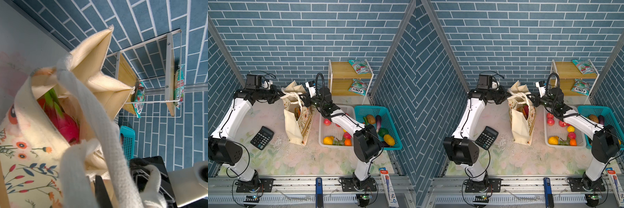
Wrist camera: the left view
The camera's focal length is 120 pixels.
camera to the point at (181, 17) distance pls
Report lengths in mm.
364 mm.

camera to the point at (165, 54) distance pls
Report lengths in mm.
518 mm.

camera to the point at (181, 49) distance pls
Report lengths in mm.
486 mm.

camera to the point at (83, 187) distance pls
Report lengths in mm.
60 mm.

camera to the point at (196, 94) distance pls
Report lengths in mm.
745 mm.

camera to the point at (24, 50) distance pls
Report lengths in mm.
334 mm.

